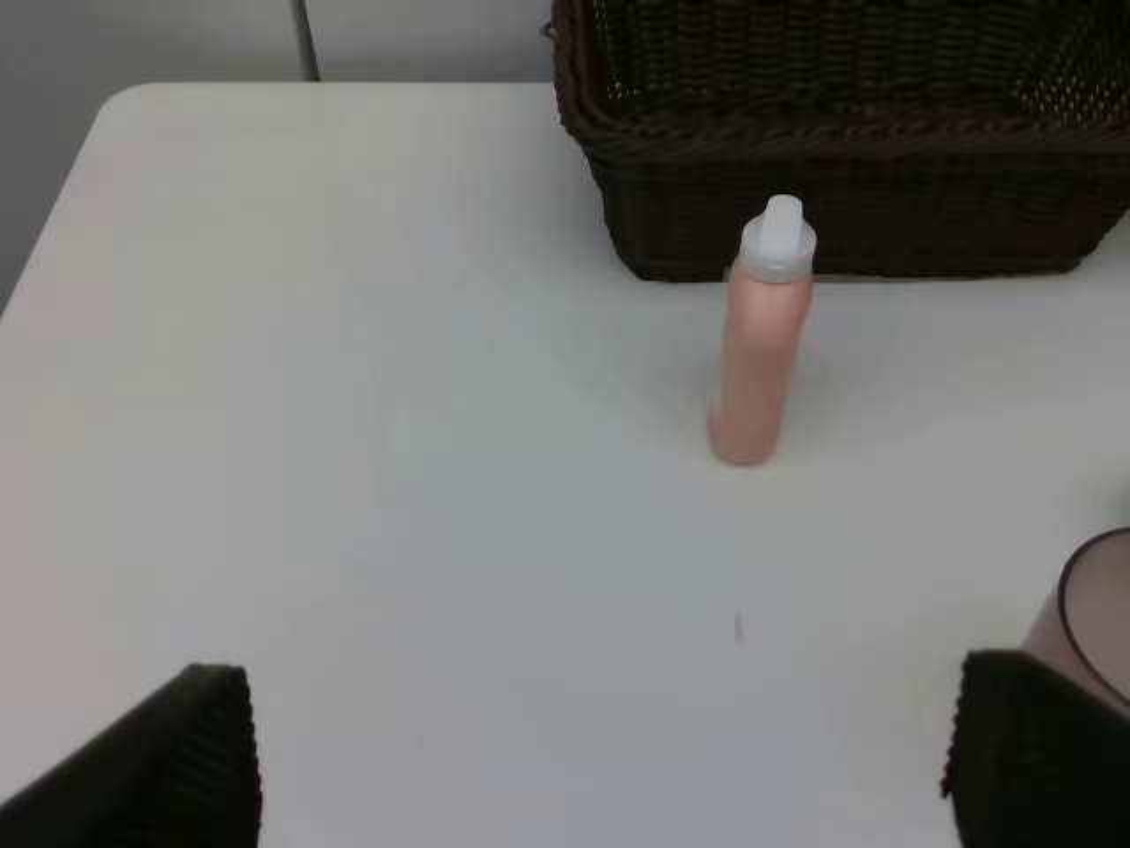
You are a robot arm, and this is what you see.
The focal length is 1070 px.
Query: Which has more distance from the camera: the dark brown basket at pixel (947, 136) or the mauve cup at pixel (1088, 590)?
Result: It's the dark brown basket.
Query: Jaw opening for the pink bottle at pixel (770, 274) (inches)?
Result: About 1.1 inches.
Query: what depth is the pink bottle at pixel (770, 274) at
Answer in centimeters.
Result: Close to 39.2 centimeters.
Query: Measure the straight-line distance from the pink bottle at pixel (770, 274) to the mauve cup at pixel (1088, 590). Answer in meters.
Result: 0.150 meters or so.
